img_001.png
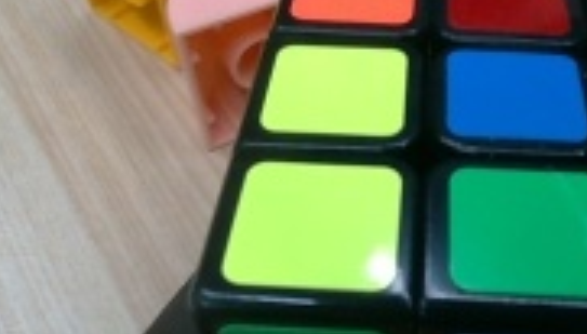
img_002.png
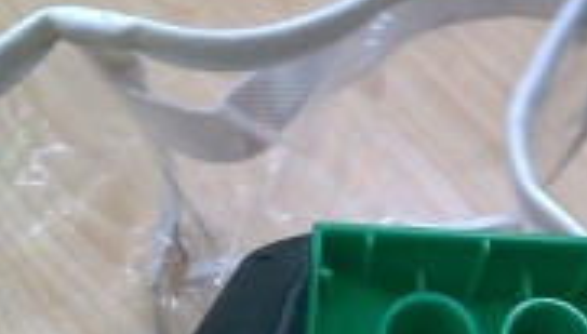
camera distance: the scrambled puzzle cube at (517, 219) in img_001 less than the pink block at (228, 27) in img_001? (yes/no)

Yes.

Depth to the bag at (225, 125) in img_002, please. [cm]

19.9 centimeters.

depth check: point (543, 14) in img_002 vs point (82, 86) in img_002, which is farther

Point (82, 86) in img_002.

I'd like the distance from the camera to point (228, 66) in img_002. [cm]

16.0 centimeters.

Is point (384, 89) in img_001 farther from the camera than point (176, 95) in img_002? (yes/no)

No.

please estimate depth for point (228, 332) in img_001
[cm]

6.4 centimeters.

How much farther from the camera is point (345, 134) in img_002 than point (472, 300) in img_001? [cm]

35.8 centimeters.

